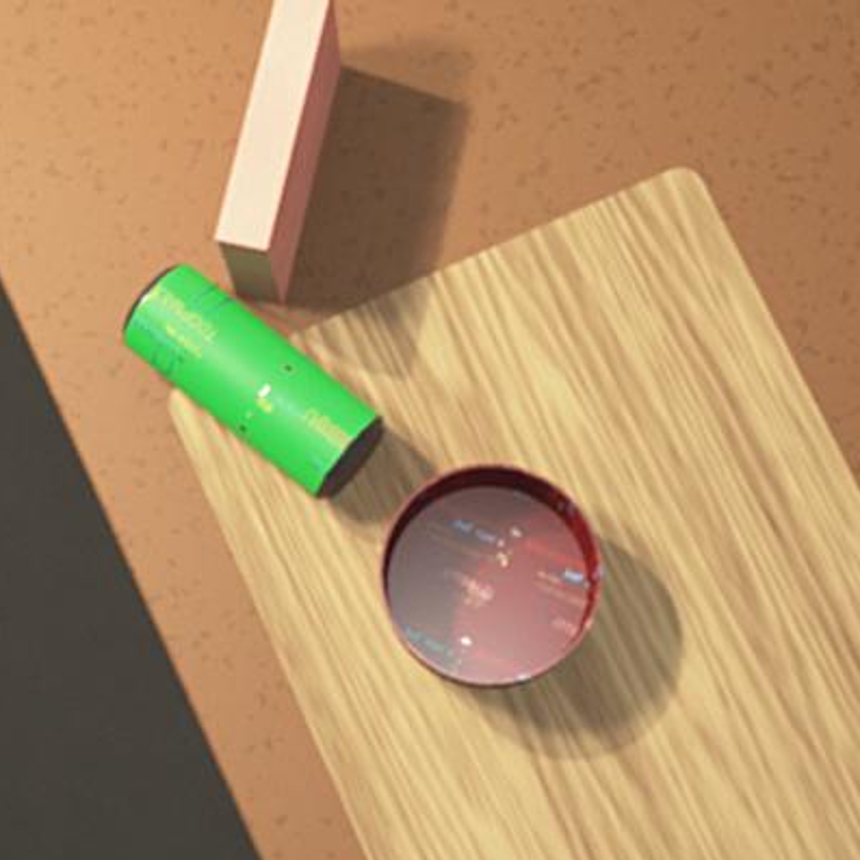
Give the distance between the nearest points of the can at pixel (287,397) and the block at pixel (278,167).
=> 0.7 cm
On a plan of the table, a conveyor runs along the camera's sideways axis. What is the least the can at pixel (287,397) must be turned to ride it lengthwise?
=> 39 deg
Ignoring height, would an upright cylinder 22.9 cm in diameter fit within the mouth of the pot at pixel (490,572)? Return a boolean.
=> false
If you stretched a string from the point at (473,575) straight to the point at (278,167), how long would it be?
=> 22.3 cm
